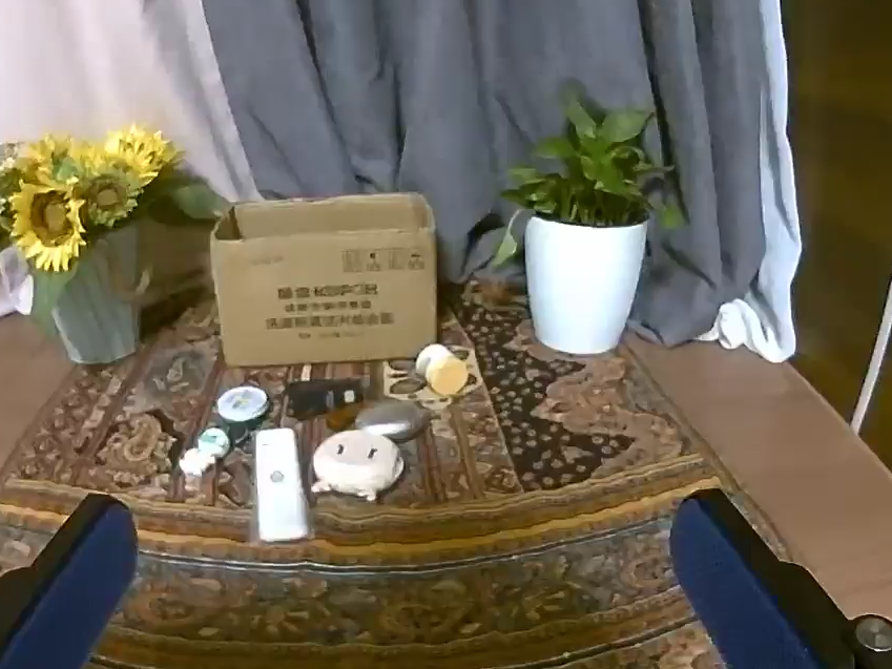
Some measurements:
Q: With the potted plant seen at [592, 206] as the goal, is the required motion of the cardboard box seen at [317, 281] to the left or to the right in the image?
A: Right.
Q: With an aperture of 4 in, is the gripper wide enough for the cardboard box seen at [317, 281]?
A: No.
